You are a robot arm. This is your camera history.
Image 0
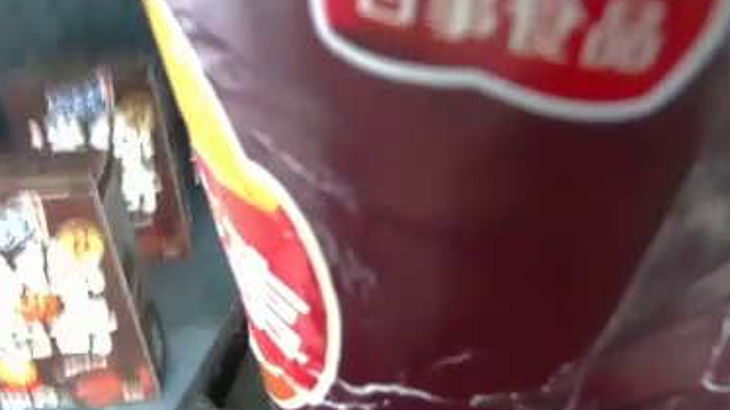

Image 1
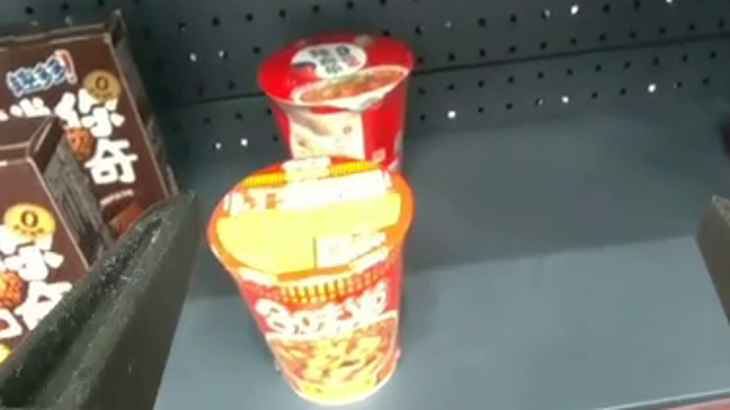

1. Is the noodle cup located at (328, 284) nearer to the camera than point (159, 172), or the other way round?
noodle cup located at (328, 284)
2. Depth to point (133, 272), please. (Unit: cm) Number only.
10.1
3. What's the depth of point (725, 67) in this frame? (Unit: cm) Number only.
53.0
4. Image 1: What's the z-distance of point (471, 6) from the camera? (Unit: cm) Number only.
48.0
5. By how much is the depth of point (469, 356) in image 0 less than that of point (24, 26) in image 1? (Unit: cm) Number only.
34.9
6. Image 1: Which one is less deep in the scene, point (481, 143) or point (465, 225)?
point (465, 225)
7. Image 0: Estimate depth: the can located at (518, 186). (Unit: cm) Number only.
3.9
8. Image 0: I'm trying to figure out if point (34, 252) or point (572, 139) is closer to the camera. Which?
point (572, 139)
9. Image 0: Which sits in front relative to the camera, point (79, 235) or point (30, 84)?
point (79, 235)
